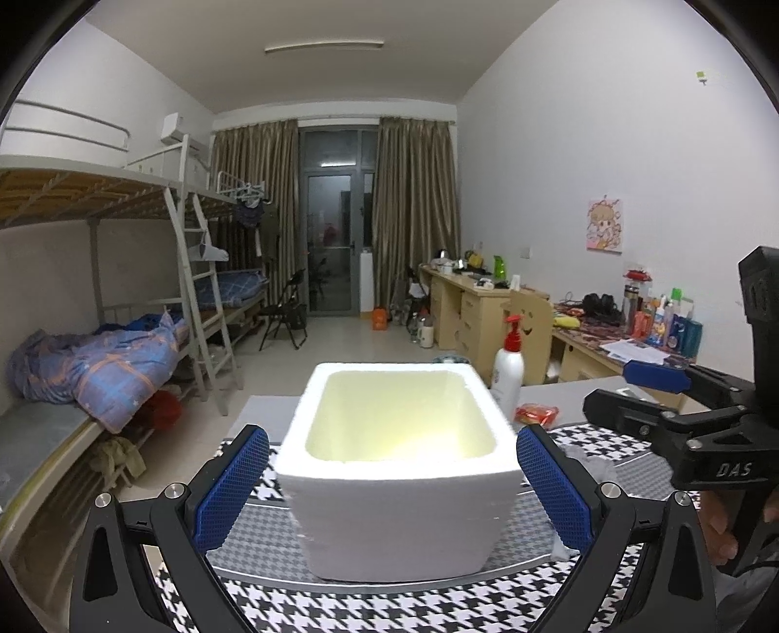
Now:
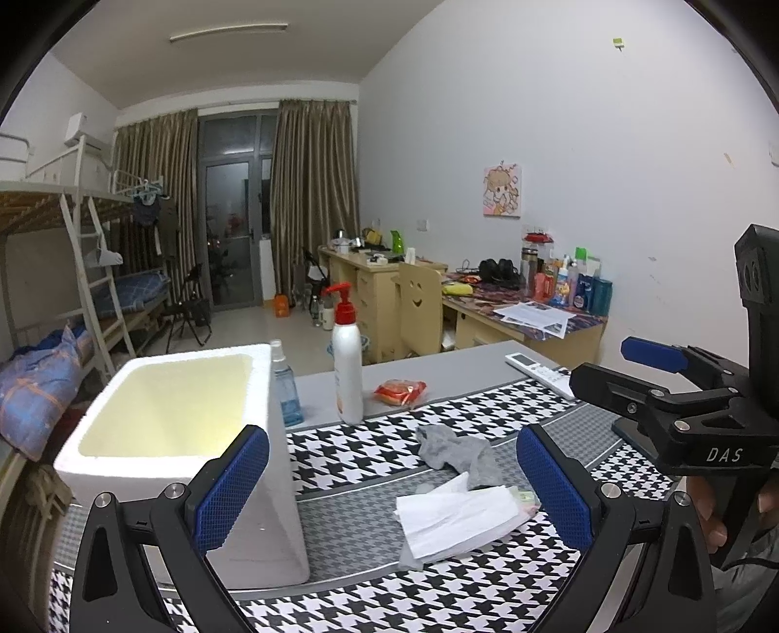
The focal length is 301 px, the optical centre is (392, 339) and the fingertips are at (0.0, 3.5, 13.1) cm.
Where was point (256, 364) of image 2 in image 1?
[470, 383]
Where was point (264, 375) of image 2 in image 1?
[485, 394]
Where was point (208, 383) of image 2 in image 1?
[407, 394]
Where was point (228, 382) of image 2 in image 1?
[429, 396]
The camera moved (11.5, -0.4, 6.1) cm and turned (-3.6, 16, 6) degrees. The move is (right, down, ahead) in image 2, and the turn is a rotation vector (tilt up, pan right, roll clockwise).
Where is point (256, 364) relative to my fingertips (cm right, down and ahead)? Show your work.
In image 1: (470, 383)
Lens distortion: too large to triangulate
Depth by eye ≈ 24.8 cm
Right of the camera ≈ -12.1 cm
Down from the camera ≈ 2.3 cm
Offset = (right, down, depth) - fingertips = (-12.1, 2.3, 24.8) - (0.0, 3.5, 13.1) = (-12.1, -1.2, 11.7) cm
Is that point where the fingertips would close? no
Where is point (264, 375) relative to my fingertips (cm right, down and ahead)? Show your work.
In image 1: (485, 394)
Lens distortion: too large to triangulate
Depth by eye ≈ 23.2 cm
Right of the camera ≈ -10.6 cm
Down from the camera ≈ 3.0 cm
Offset = (right, down, depth) - fingertips = (-10.6, 3.0, 23.2) - (0.0, 3.5, 13.1) = (-10.6, -0.5, 10.1) cm
Is that point where the fingertips would close? no
